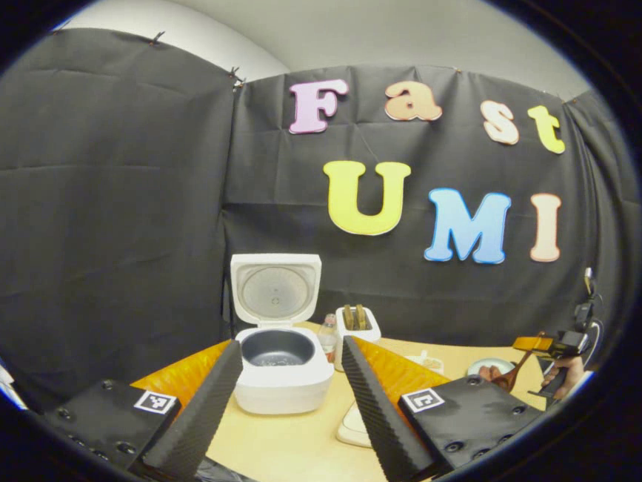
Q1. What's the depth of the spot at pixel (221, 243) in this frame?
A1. 112.7 cm.

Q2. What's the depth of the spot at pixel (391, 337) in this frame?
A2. 97.0 cm.

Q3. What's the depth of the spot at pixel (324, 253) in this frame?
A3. 102.2 cm.

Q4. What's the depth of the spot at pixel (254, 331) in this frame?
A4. 65.4 cm.

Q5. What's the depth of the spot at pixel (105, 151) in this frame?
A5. 50.3 cm.

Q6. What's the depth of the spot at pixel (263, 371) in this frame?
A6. 44.8 cm.

